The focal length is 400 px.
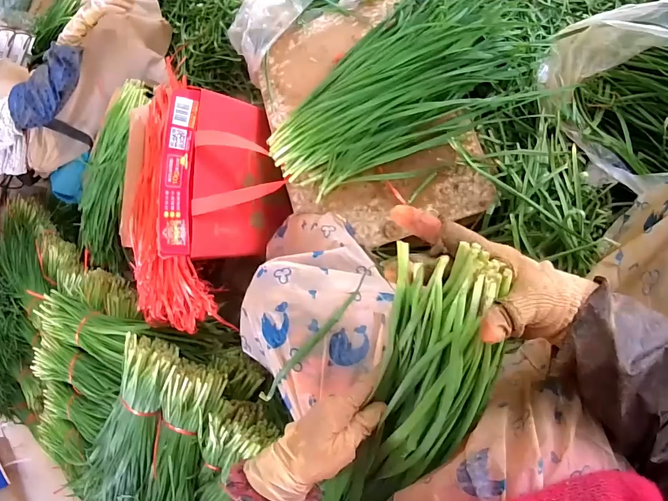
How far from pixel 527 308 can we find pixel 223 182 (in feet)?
1.762

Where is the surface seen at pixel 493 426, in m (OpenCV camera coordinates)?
(0.132, 0.144, 0.286)

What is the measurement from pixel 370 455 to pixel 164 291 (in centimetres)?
42.7

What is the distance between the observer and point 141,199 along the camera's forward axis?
62.0cm

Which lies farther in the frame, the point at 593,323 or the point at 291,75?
the point at 291,75

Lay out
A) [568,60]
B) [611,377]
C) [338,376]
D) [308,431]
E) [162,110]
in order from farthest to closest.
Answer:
[162,110], [568,60], [338,376], [308,431], [611,377]

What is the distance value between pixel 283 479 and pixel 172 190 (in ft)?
1.507

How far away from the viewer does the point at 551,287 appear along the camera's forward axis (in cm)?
25.5

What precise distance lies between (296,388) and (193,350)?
31.3cm

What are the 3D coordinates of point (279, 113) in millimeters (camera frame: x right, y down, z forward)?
(-97, -244, 671)

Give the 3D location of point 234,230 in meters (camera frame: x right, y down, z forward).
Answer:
(-0.175, -0.037, 0.683)

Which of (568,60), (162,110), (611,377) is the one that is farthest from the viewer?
(162,110)

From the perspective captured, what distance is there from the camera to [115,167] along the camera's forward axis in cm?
81.8

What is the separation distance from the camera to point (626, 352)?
231 mm

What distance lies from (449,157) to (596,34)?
1.123ft

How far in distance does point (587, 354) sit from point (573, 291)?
5.2 centimetres

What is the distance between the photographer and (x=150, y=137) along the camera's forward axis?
617 mm

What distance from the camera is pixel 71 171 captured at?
0.992 metres

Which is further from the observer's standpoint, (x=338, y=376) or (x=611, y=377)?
(x=338, y=376)

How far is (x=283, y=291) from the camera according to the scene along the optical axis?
0.479 meters

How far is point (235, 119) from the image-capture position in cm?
65.9

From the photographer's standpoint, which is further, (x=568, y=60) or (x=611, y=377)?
(x=568, y=60)

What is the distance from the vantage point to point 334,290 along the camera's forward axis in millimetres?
485
